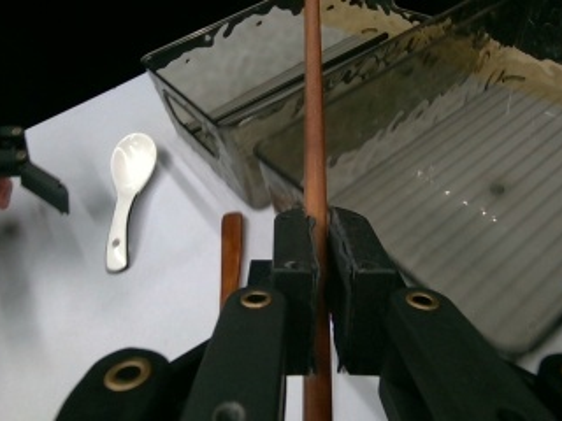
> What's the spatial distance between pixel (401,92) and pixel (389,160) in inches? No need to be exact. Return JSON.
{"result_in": 2}
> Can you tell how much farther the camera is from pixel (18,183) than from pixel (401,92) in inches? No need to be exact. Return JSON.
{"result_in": 4}
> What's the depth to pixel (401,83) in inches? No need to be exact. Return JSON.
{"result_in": 10}
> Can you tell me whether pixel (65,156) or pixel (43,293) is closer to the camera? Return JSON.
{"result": "pixel (43,293)"}
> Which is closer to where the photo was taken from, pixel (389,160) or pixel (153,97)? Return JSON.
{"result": "pixel (389,160)"}
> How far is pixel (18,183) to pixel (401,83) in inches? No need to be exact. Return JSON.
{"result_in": 14}
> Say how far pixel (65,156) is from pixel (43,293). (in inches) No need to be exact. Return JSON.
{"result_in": 7}
